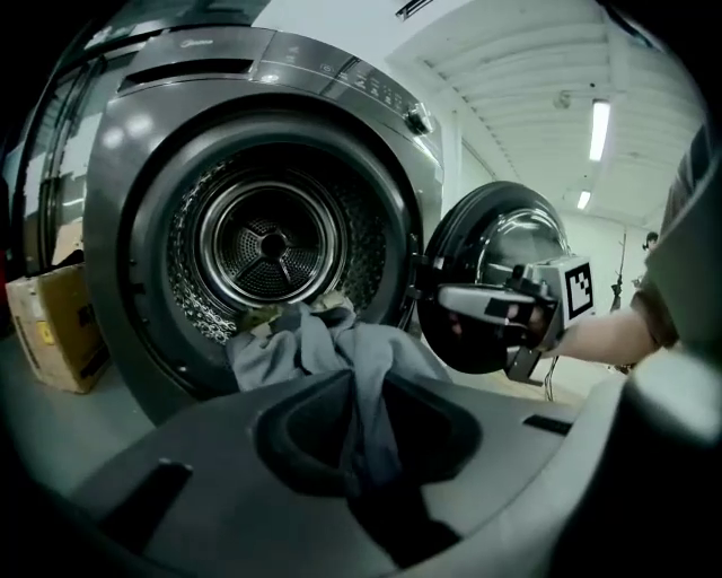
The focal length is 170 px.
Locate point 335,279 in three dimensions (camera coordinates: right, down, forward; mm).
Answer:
(-113, -36, 719)

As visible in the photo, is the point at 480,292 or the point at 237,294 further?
the point at 237,294

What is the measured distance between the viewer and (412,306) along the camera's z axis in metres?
0.36

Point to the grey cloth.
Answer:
(359, 396)

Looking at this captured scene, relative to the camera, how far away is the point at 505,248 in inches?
10.11

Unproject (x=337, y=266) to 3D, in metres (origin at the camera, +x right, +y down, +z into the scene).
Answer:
(-0.102, -0.088, 0.715)

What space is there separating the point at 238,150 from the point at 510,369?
1.342 ft

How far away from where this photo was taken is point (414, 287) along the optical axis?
1.091 ft

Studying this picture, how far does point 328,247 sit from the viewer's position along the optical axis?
0.69 meters

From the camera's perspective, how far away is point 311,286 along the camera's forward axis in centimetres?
69.2

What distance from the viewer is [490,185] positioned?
0.861ft

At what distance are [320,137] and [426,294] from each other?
0.31m

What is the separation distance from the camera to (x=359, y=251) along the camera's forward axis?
65.4 centimetres

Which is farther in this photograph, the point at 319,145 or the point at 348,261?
the point at 348,261

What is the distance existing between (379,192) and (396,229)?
7.2 cm

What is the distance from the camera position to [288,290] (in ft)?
2.18

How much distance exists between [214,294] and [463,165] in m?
3.00

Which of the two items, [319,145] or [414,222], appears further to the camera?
[414,222]
